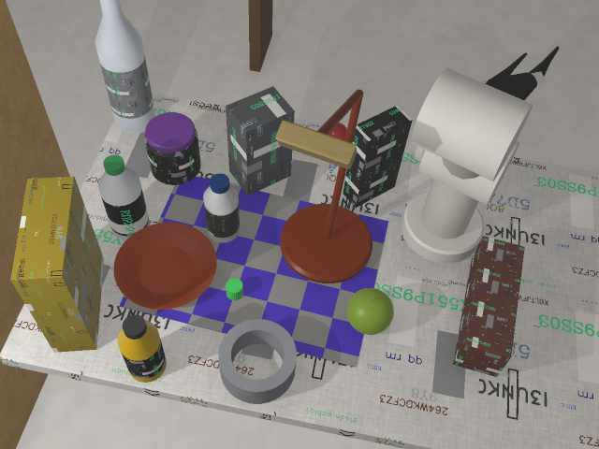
true distance the bottle located at (141,349) to point (365,154) = 44.8 cm.
camera-to-box located at (377,155) distance = 109.0 cm.
foreground pick, the cap located at (234,289) vs the bottle located at (141,349) = The bottle.
direct distance the cap located at (234,289)–point (91,349) = 22.9 cm.
depth to point (463,311) = 106.0 cm.
distance from camera to point (473,259) = 111.0 cm.
